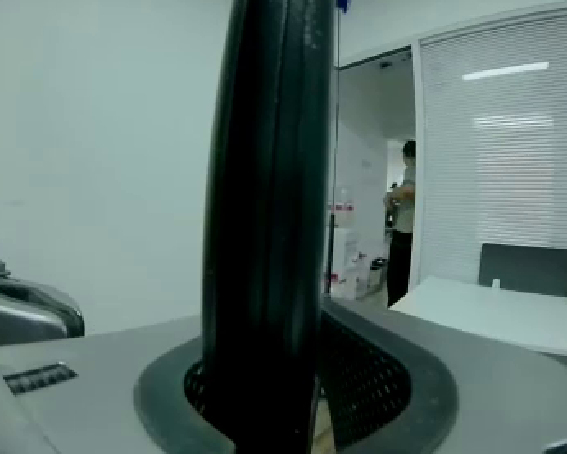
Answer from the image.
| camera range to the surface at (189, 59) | 1.36 meters. |
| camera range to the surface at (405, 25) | 1.25 meters. |
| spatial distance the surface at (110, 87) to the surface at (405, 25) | 1.99 meters. |
